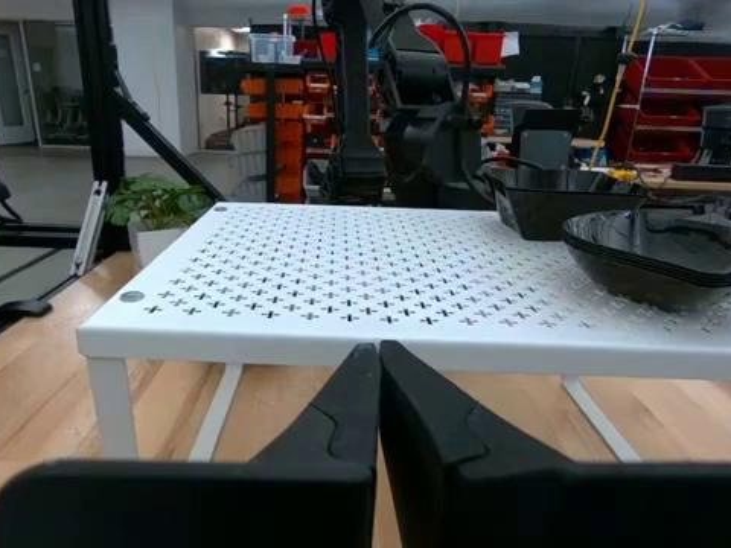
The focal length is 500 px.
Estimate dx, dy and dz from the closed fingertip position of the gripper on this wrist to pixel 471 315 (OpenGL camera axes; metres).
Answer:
(0.043, 0.001, -0.105)

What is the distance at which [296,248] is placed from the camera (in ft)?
0.954

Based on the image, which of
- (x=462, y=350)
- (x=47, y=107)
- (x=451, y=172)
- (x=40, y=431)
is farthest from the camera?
(x=47, y=107)

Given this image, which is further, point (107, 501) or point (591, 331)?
point (591, 331)

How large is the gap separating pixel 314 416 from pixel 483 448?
23 millimetres

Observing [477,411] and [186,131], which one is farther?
[186,131]

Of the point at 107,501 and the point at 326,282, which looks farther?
the point at 326,282

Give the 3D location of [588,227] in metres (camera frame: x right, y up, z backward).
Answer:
(0.112, 0.023, -0.258)

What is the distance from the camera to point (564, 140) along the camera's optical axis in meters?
2.730

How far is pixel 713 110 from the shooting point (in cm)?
394.6

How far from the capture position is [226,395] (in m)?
0.405

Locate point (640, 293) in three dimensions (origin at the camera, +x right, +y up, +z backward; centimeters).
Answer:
(12.0, -0.8, -22.6)

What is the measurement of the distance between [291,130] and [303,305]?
2.532m

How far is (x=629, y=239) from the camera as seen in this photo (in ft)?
0.840

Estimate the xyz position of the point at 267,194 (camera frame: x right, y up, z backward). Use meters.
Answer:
(-0.528, 0.426, -2.613)

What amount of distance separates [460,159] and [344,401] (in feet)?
1.467

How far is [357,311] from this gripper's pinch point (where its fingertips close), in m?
0.101

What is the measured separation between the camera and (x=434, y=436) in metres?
0.066

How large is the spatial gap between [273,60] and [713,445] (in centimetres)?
276.5

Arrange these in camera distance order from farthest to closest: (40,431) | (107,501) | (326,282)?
(40,431)
(326,282)
(107,501)

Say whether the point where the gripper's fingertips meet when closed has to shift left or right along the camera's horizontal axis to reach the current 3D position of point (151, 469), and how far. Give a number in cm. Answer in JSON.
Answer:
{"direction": "left", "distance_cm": 1.7}

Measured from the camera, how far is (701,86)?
12.682 feet

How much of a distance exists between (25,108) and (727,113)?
5499mm

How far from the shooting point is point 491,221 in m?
0.381

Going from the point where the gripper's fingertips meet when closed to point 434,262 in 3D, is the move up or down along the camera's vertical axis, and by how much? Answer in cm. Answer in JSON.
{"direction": "up", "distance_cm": 2.6}

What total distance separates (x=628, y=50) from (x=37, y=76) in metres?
4.602

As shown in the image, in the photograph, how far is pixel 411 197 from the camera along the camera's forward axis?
0.556 m
